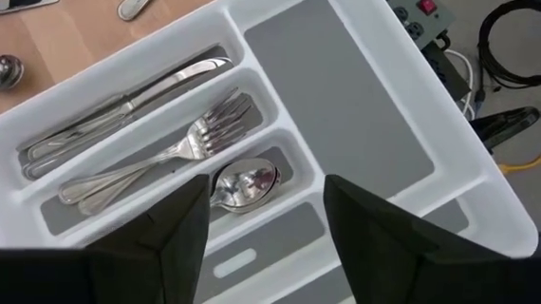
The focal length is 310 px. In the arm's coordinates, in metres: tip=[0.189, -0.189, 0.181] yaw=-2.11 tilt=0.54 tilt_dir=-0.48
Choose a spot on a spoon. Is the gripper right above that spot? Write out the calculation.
Spoon: pixel (245, 182)
Spot straight below the gripper: (258, 189)
Error right in the picture ≈ -0.011 m
Error up in the picture ≈ 0.005 m
Picture right, in the arm's axes = (cos(yaw), sin(yaw)) = (cos(-2.11), sin(-2.11)) = (-0.513, -0.858)
Picture up, in the arm's axes = (-sin(yaw), cos(yaw)) = (0.858, -0.513)
Move = error right × picture right + error up × picture up = -0.011 × (-0.513, -0.858) + 0.005 × (0.858, -0.513) = (0.010, 0.007) m
Target = tip + move = (0.189, -0.189) + (0.010, 0.007) = (0.199, -0.182) m
Length of the move = √(0.010² + 0.007²) = 0.012 m
Lined up (within 0.02 m)? 0.012 < 0.02, so yes
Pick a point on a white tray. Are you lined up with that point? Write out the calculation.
White tray: pixel (332, 85)
Spot straight below the gripper: (258, 189)
Error right in the picture ≈ 0.074 m
Error up in the picture ≈ 0.100 m
Picture right, in the arm's axes = (cos(yaw), sin(yaw)) = (cos(-2.11), sin(-2.11)) = (-0.513, -0.858)
Picture up, in the arm's axes = (-sin(yaw), cos(yaw)) = (0.858, -0.513)
Move = error right × picture right + error up × picture up = 0.074 × (-0.513, -0.858) + 0.100 × (0.858, -0.513) = (0.048, -0.115) m
Target = tip + move = (0.189, -0.189) + (0.048, -0.115) = (0.237, -0.304) m
Length of the move = √(0.048² + (-0.115)²) = 0.125 m
Lined up (within 0.02 m)? 0.125 ≥ 0.02, so no
